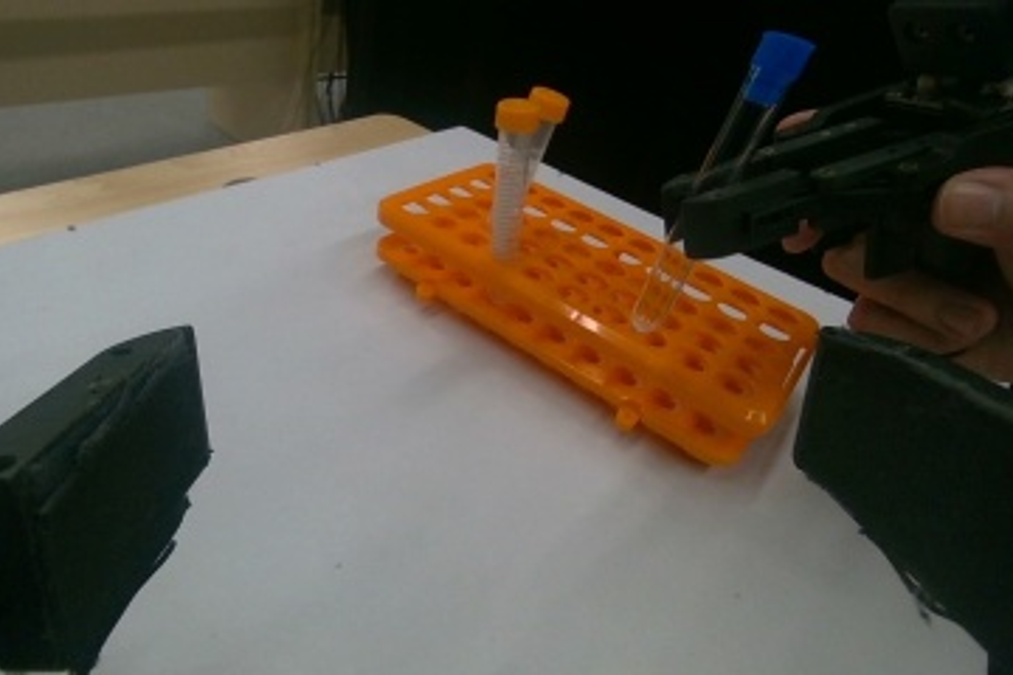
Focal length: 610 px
Sweeping a sheet leftward across the whole view, which ends up covered first: the blue cap @ column 780, row 54 or the orange-capped tube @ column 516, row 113?
A: the blue cap
B: the orange-capped tube
=> A
Would pushing the orange-capped tube to the left, as seen from the camera, move it toward the blue cap @ column 780, row 54?
A: no
B: yes
=> A
Which side of the image has the orange rack @ column 696, row 378 in it, right or left?
A: left
B: right
=> B
